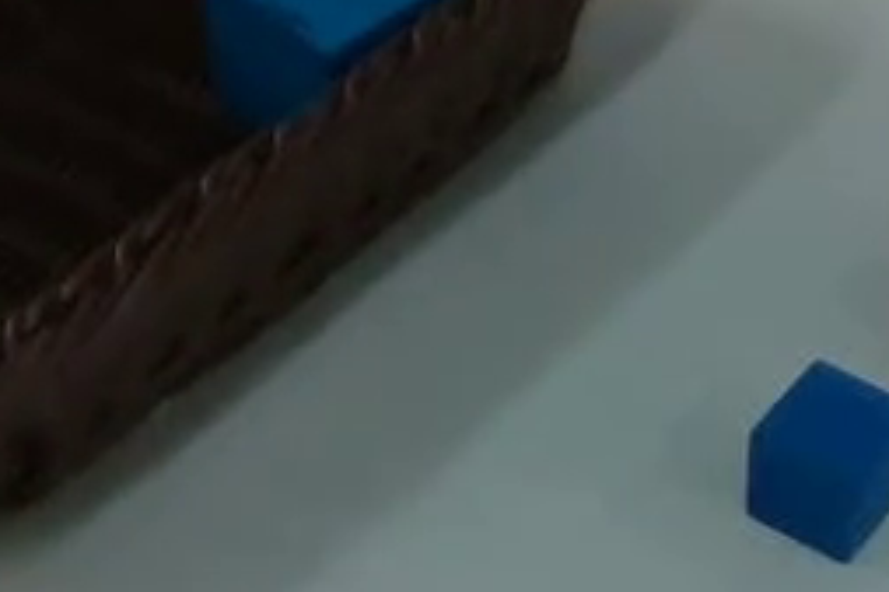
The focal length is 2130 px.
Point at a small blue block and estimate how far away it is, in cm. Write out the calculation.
Position in the image: (831, 464)
Edge pixels: (792, 537), (870, 380)
Span in the image = sqrt((870 - 792)^2 + (537 - 380)^2) = 175 px
Physical span ≈ 4.1 cm
Distance = focal length * physical span / span in the image = 2130 * 4.1 / 175 = 49.9 cm
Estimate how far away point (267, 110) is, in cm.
57.1
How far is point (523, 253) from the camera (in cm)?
57.1
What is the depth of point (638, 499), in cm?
51.3
